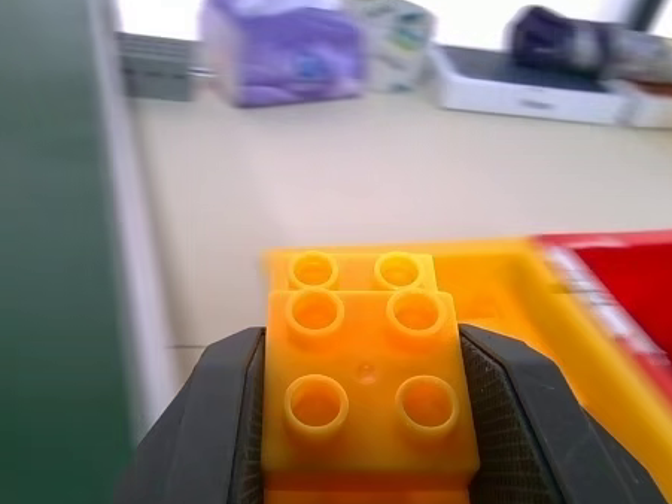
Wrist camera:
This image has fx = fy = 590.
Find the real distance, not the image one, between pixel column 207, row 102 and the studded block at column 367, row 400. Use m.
approximately 0.428 metres
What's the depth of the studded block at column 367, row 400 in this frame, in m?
approximately 0.085 metres
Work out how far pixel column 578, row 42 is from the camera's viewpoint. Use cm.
approximately 56.3 centimetres
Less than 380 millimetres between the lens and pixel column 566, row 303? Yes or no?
yes
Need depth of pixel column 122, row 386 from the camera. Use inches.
approximately 6.3 inches
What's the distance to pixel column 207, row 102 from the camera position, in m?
approximately 0.475 metres
